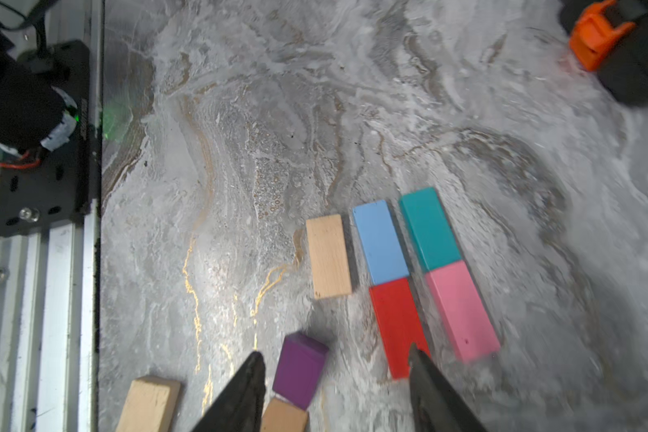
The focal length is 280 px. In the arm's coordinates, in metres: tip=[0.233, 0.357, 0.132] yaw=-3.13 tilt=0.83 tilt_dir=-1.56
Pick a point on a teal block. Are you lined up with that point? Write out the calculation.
Teal block: pixel (431, 234)
Going straight down, the gripper lands at: (339, 345)
Gap right in the picture ≈ 0.072 m
Gap up in the picture ≈ 0.076 m
Picture right, in the arm's axes = (cos(yaw), sin(yaw)) = (cos(-3.13), sin(-3.13)) = (-1.000, -0.012)
Picture up, in the arm's axes = (-sin(yaw), cos(yaw)) = (0.012, -1.000)
Move = gap right × picture right + gap up × picture up = 0.072 × (-1.000, -0.012) + 0.076 × (0.012, -1.000) = (-0.071, -0.077) m
Target = tip + move = (0.233, 0.357) + (-0.071, -0.077) = (0.162, 0.280) m
Distance to move = √((-0.071)² + (-0.077)²) = 0.105 m
Lined up (within 0.02 m)? 0.105 ≥ 0.02, so no
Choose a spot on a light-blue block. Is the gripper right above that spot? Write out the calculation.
Light-blue block: pixel (387, 266)
Going straight down, the gripper lands at: (339, 345)
Gap right in the picture ≈ 0.037 m
Gap up in the picture ≈ 0.053 m
Picture right, in the arm's axes = (cos(yaw), sin(yaw)) = (cos(-3.13), sin(-3.13)) = (-1.000, -0.012)
Picture up, in the arm's axes = (-sin(yaw), cos(yaw)) = (0.012, -1.000)
Move = gap right × picture right + gap up × picture up = 0.037 × (-1.000, -0.012) + 0.053 × (0.012, -1.000) = (-0.036, -0.053) m
Target = tip + move = (0.233, 0.357) + (-0.036, -0.053) = (0.197, 0.304) m
Distance to move = √((-0.036)² + (-0.053)²) = 0.064 m
Lined up (within 0.02 m)? 0.064 ≥ 0.02, so no
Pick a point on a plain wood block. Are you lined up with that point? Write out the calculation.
Plain wood block: pixel (324, 229)
Going straight down, the gripper lands at: (339, 345)
Gap right in the picture ≈ -0.012 m
Gap up in the picture ≈ 0.080 m
Picture right, in the arm's axes = (cos(yaw), sin(yaw)) = (cos(-3.13), sin(-3.13)) = (-1.000, -0.012)
Picture up, in the arm's axes = (-sin(yaw), cos(yaw)) = (0.012, -1.000)
Move = gap right × picture right + gap up × picture up = -0.012 × (-1.000, -0.012) + 0.080 × (0.012, -1.000) = (0.013, -0.080) m
Target = tip + move = (0.233, 0.357) + (0.013, -0.080) = (0.246, 0.277) m
Distance to move = √(0.013² + (-0.080)²) = 0.081 m
Lined up (within 0.02 m)? 0.081 ≥ 0.02, so no
